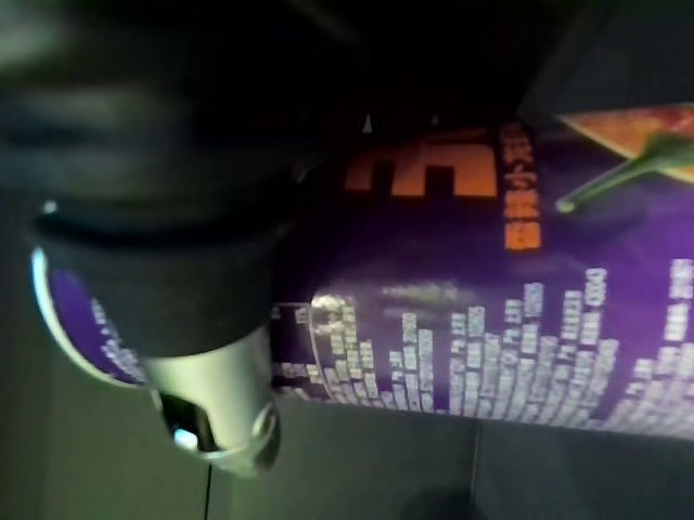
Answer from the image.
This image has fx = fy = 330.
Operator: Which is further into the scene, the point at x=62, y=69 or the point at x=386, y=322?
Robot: point at x=386, y=322
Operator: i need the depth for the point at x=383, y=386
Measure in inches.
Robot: 2.9
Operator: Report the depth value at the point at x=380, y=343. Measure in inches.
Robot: 2.8
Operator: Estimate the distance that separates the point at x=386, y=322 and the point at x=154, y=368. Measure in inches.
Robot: 1.9
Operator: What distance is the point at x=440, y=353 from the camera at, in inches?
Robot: 2.7
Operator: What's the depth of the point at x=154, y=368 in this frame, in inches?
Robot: 2.6
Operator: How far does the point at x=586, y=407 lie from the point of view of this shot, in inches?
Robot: 2.8
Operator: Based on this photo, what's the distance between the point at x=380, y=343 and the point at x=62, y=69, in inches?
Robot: 2.6
